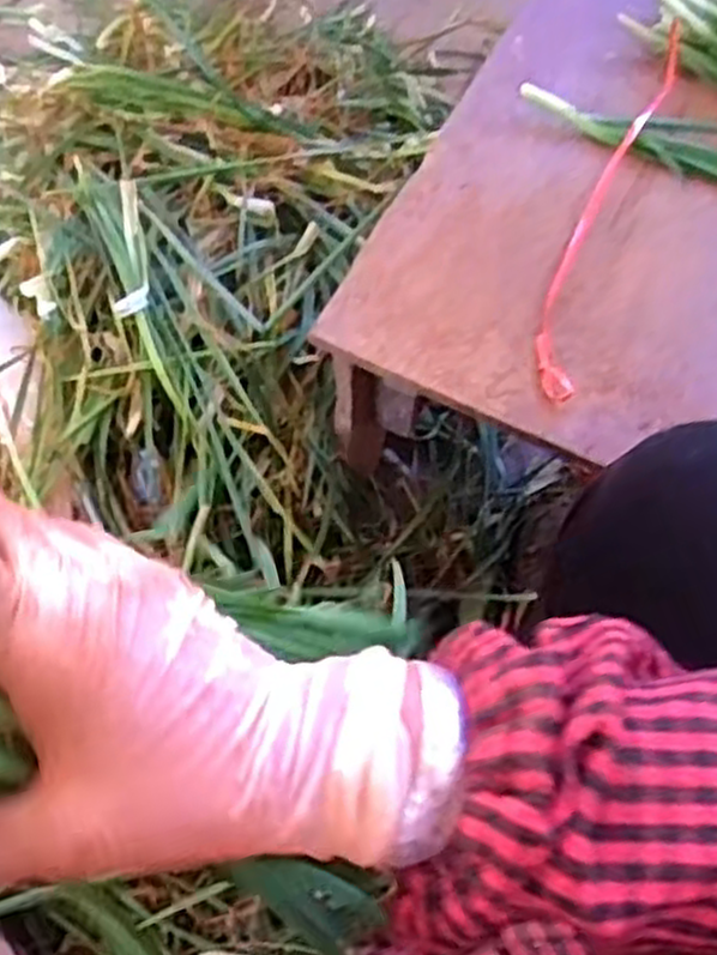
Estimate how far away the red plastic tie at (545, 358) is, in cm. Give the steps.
Edge pixels: (674, 23), (550, 403)
Actual size: about 28.5 cm
Size in the image = sqrt((674 - 550)^2 + (403 - 23)^2) = 400 px
Focal length: about 930 px
Distance = focal length * actual size / size in the image = 930 * 28.5 / 400 = 66.3 cm
